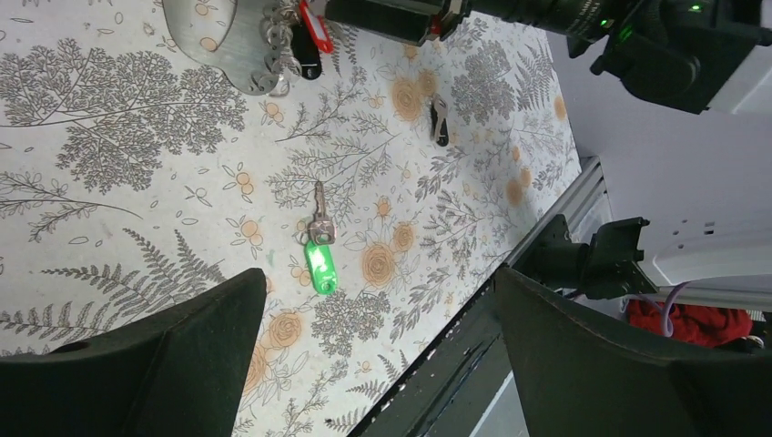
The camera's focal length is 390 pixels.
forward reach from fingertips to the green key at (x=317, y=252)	0.106 m.
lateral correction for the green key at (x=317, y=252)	Left.
